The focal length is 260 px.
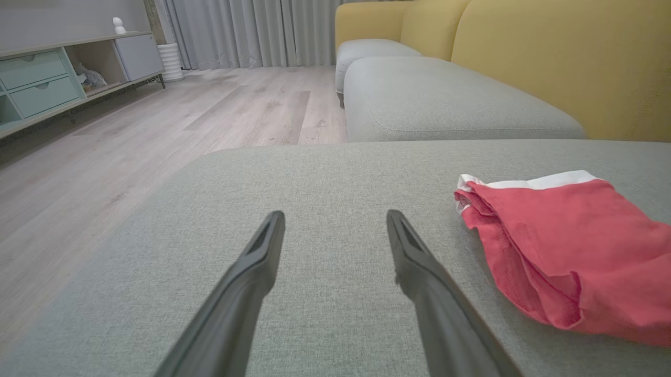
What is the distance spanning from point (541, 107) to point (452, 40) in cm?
105.9

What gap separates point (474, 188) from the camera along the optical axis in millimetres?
228

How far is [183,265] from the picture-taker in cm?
23.4

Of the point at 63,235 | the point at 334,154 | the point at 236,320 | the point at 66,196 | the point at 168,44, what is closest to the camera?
the point at 236,320

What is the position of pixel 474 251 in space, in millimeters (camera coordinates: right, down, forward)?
(125, 47, 228)

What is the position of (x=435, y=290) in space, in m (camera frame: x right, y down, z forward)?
(0.027, 0.025, 0.069)

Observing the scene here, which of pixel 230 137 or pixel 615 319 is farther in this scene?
pixel 230 137

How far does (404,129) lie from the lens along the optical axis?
602 millimetres

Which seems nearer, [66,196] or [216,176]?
[216,176]

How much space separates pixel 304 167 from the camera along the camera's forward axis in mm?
371

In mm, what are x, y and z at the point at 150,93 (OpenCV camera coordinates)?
(-1724, -991, 2330)

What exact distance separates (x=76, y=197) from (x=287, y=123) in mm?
1071

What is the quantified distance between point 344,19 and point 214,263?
118.55 inches

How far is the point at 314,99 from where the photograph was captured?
6.595 feet

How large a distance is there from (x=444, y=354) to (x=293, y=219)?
22.6 centimetres

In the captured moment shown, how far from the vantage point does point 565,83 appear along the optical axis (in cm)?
71.4

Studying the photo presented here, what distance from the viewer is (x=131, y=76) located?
6.666 feet

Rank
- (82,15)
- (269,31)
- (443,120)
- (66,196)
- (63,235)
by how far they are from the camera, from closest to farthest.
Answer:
(443,120), (63,235), (66,196), (82,15), (269,31)

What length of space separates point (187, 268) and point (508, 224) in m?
0.269

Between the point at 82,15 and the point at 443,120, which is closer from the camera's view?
the point at 443,120

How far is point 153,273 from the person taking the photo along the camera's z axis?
0.230m

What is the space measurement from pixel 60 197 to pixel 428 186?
4.627 ft

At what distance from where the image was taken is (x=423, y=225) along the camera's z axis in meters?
0.256
